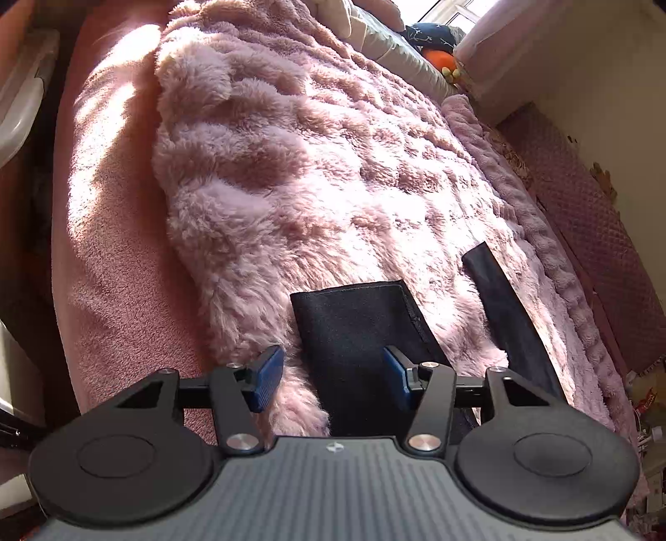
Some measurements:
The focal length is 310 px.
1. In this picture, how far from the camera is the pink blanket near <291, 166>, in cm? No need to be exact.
23cm
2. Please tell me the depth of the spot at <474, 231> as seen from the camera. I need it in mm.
443mm
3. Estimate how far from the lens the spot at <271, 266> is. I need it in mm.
176mm
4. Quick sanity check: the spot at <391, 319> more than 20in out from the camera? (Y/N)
N
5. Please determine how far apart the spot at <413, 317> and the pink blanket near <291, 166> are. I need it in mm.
147mm
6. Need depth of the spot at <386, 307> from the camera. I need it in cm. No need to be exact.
21cm
